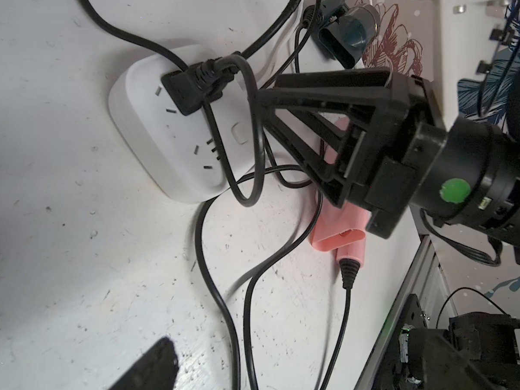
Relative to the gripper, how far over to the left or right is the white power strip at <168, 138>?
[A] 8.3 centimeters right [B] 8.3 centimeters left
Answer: [B]
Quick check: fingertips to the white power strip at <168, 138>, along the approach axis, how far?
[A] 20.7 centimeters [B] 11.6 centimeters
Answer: [B]
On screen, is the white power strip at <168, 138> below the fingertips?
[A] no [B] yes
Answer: [A]
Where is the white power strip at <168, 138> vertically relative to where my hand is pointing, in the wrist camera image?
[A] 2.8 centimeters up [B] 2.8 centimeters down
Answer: [A]
